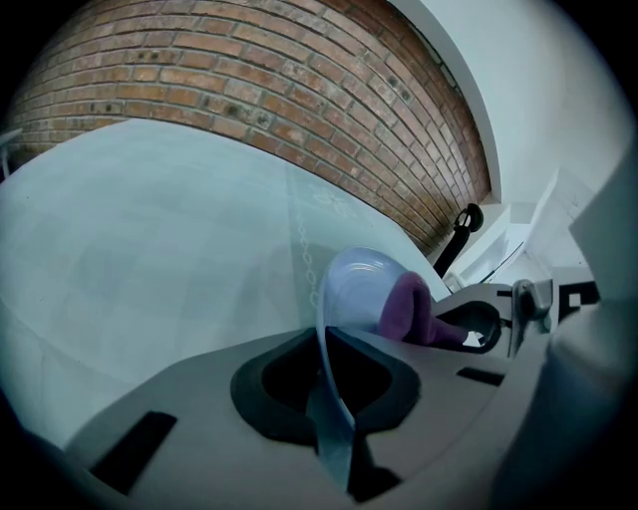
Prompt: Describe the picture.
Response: A fisheye view shows a gripper with a light-blue plate and a soft purple item at its jaws, over a pale covered table beside a brick wall.

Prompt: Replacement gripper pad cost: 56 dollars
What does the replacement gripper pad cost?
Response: 56 dollars

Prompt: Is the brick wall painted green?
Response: No, the bricks are reddish-brown.

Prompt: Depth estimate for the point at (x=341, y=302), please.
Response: about 14.5 cm

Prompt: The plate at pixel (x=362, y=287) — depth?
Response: about 16.8 cm

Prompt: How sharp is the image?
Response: It is somewhat soft and blurry, with dark corners from the wide-angle lens.

